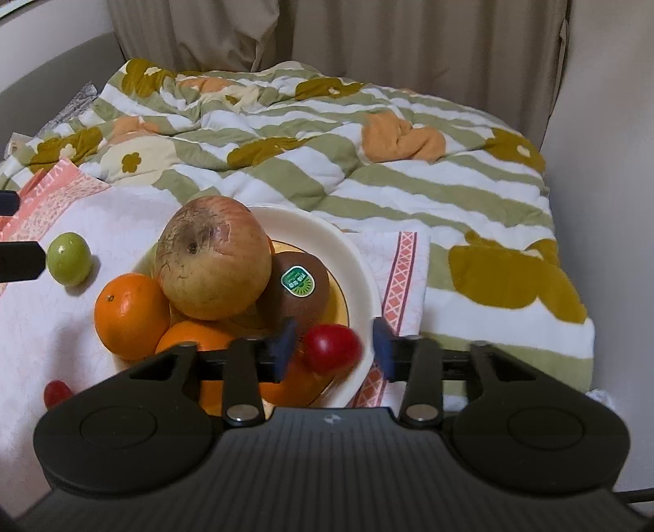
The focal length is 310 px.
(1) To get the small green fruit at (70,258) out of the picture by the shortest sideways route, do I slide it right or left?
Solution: Left.
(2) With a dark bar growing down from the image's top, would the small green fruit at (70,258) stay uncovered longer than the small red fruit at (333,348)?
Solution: No.
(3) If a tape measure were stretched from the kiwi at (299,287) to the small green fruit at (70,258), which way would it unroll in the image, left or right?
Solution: Left.
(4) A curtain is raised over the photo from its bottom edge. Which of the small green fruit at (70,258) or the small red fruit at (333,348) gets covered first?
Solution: The small red fruit.
